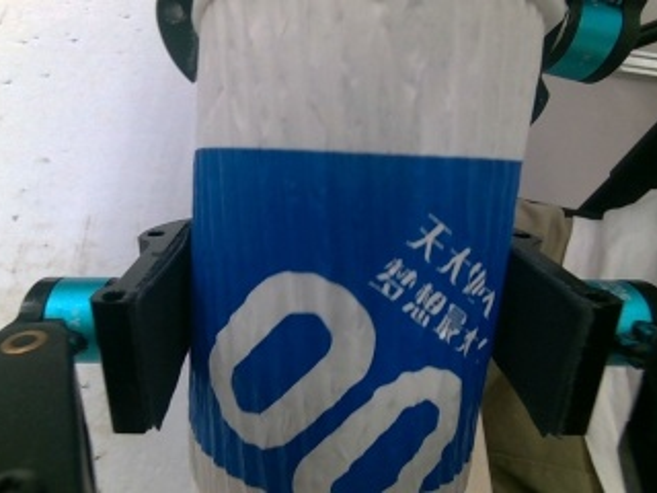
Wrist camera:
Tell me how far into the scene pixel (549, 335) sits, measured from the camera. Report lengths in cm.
~8.3 cm
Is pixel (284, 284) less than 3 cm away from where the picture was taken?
no
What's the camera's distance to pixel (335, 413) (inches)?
~2.9 in
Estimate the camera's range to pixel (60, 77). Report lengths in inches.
~8.9 in
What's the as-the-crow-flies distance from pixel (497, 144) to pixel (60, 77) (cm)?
~24.2 cm
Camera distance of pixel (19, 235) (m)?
~0.189 m
